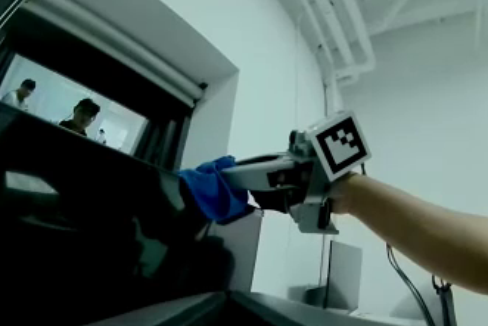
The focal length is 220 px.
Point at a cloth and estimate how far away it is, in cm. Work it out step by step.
Pixel: (217, 189)
Edges: (205, 163), (227, 221)
Apparent size = √((227 − 205)² + (221 − 163)²) = 62 px
Physical size ≈ 8.1 cm
Depth = focal length × physical size ÷ apparent size = 220 × 8.1 ÷ 62 = 28.7 cm
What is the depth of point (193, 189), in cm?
25.1
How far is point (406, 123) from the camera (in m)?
1.511
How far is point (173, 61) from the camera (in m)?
0.747
